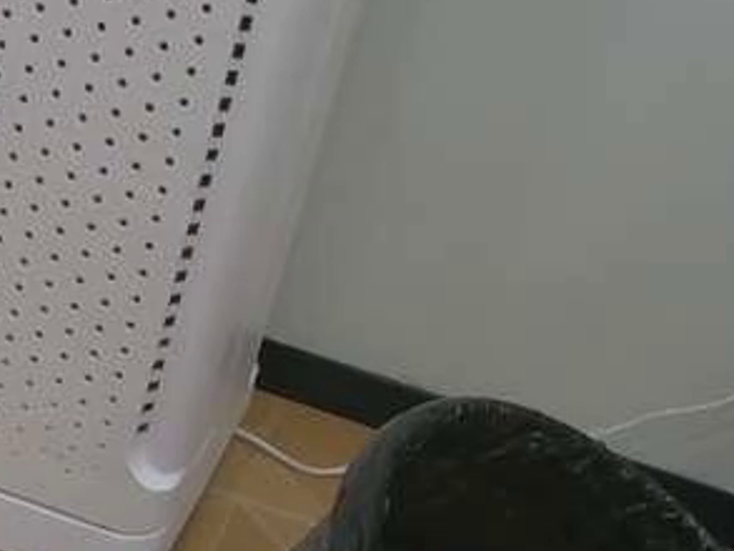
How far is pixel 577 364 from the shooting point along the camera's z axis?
1.021 metres

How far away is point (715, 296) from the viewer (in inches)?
38.95

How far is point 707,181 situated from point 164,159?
621 mm

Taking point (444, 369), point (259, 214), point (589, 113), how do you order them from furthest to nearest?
point (444, 369)
point (589, 113)
point (259, 214)

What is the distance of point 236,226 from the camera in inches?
21.08

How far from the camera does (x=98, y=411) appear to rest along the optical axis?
0.549m

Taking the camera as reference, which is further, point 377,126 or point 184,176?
point 377,126

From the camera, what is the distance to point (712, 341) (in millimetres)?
1001

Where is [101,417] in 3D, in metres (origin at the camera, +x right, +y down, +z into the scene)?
(-0.152, 0.081, 0.550)

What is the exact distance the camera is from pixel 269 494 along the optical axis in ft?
2.828

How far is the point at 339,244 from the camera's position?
101.6 centimetres

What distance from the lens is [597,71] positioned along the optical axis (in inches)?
37.25

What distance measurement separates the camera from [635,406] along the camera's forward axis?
3.368ft

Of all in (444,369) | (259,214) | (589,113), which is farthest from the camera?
(444,369)

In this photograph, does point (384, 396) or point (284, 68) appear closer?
point (284, 68)

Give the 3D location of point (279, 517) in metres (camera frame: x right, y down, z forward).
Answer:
(-0.075, 0.208, 0.830)

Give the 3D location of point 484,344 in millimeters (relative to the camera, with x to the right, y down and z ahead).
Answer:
(120, 73, 1026)

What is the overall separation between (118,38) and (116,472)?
0.242m

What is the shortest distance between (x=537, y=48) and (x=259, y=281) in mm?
437

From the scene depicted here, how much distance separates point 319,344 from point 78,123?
1.869 ft

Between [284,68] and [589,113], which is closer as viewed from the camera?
[284,68]

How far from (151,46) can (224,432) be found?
1.092ft

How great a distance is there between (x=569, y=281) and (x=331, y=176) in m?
0.258
